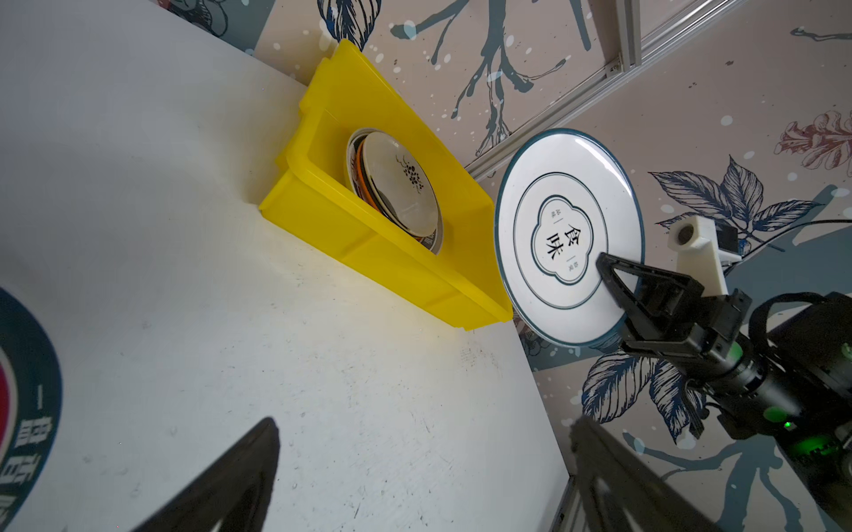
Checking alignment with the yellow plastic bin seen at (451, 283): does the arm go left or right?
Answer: That's right.
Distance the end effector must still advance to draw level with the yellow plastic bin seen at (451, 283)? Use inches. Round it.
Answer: About 10 inches.
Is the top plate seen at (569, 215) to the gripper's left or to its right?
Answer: Easy: right.
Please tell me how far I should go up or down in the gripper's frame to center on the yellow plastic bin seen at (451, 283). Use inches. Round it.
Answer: Go 4 inches down.
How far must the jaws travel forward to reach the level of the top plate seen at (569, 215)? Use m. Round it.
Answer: Approx. 0.20 metres.
